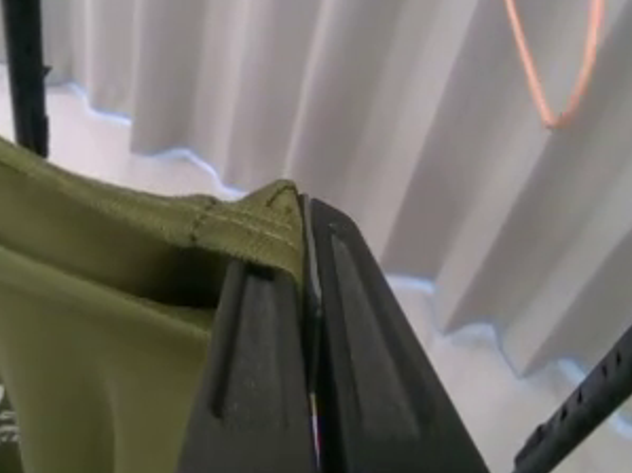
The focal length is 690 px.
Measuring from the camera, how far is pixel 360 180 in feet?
4.74

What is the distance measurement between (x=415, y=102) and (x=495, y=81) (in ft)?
0.49

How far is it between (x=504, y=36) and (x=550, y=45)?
0.233 ft

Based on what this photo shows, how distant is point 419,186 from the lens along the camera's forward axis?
1343 millimetres

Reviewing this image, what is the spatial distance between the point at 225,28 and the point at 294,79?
0.641 ft

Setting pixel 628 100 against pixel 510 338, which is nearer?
pixel 628 100

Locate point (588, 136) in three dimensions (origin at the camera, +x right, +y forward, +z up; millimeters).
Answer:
(427, 1130, 159)

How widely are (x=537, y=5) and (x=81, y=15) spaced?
1.07 meters

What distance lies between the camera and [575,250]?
1.24m

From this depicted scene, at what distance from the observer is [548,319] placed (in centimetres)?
132.2

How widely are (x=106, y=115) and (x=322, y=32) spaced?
0.72m

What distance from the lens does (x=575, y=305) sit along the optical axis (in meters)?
1.27

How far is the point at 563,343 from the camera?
134.5 centimetres

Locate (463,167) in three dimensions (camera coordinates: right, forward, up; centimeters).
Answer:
(26.9, 130.0, 12.8)

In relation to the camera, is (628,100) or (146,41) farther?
(146,41)

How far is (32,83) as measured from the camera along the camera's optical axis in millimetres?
827

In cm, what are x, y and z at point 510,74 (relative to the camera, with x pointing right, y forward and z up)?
(31.8, 116.8, 26.8)

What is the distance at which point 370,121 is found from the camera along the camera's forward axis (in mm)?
1353

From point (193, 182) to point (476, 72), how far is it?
722 mm

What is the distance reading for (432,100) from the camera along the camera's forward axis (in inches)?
48.72

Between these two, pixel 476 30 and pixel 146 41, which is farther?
pixel 146 41
